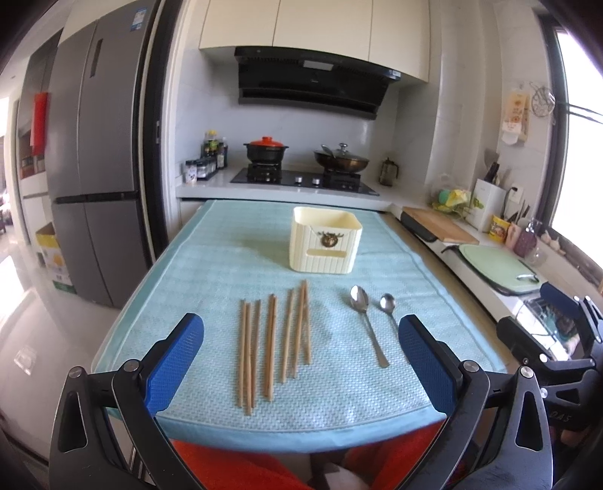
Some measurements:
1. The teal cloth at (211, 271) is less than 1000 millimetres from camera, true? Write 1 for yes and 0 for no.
1
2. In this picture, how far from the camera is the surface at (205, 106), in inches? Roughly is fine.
About 44 inches from the camera.
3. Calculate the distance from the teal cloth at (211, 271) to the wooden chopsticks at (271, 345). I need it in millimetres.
They're about 256 millimetres apart.
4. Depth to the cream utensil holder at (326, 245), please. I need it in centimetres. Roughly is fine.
I'd say 53 centimetres.
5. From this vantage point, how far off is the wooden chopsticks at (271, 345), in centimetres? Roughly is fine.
About 36 centimetres from the camera.
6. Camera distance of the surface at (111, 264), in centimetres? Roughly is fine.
It's about 101 centimetres away.
